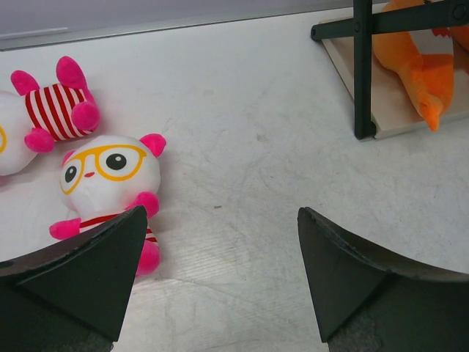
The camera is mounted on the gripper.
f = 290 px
* **the stuffed toy at (42, 116) offset from gripper (L/R):** Left: 0.247m.
* **end effector approach distance the stuffed toy at (42, 116):** 0.214m.
* **claw tip to the black shelf post at (448, 12) distance:** 0.304m.
